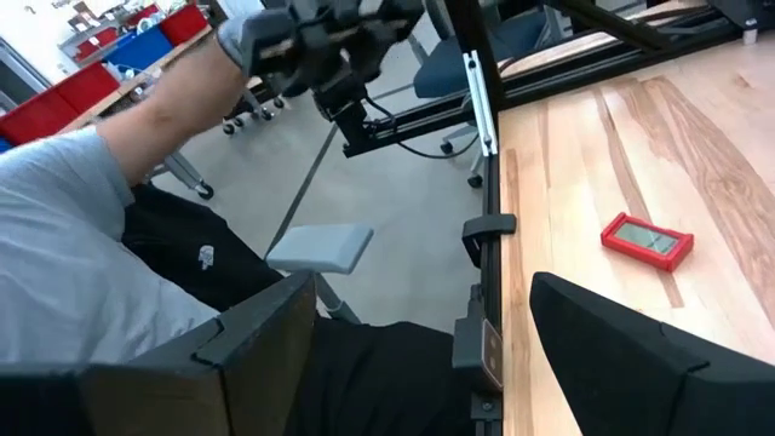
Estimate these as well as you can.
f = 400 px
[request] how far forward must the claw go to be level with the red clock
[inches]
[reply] approx. 8.3in
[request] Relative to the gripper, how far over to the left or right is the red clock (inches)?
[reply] right by 8.7in
